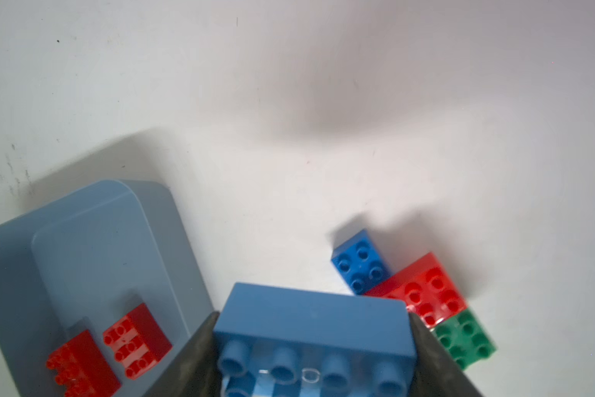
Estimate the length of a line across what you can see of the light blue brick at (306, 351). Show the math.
Physical size ~ 6.0 cm
Edges: (216, 342), (415, 364)
Size in the image = sqrt((415 - 216)**2 + (364 - 342)**2) = 200 px
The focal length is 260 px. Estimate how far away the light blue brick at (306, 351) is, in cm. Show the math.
Distance = focal length * physical size / size in the image = 260 * 6.0 / 200 = 7.8 cm
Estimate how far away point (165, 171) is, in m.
0.226
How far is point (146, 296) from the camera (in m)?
0.242
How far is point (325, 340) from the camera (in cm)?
7.7
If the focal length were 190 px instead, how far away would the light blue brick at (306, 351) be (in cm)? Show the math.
Distance = focal length * physical size / size in the image = 190 * 6.0 / 200 = 5.7 cm
